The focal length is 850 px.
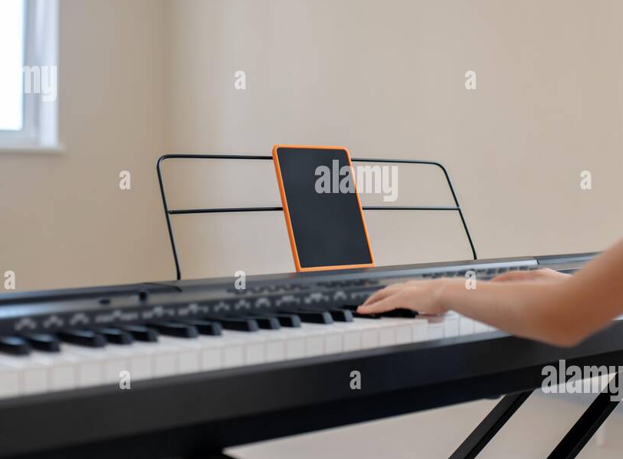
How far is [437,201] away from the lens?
385 cm

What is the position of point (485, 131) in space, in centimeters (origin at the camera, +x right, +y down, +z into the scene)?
(74, -42, 359)

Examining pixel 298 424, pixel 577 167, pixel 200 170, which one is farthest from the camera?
pixel 200 170

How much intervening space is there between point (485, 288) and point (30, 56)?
15.6 ft

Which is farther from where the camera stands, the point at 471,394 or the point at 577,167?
the point at 577,167

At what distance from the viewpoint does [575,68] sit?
129 inches

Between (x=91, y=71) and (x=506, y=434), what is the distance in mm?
3514

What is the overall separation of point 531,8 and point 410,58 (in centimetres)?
65

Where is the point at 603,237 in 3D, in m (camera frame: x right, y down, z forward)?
(1.12, 0.03, 3.20)

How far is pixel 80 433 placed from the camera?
0.82 metres

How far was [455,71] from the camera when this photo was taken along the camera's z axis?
12.1 feet

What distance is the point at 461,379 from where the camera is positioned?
1096 millimetres

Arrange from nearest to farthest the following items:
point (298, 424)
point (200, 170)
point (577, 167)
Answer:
1. point (298, 424)
2. point (577, 167)
3. point (200, 170)

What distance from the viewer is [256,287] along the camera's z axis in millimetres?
1236

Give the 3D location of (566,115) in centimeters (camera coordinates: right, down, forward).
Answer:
(101, -45, 331)

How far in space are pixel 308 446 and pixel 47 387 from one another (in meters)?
2.25

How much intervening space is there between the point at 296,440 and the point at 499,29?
73.1 inches

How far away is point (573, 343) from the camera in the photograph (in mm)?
874

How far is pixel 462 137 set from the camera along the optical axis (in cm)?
367

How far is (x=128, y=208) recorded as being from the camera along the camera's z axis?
5.56 meters

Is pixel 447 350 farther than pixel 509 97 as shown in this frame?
No

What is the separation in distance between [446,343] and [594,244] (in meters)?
2.34

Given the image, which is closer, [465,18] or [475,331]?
[475,331]
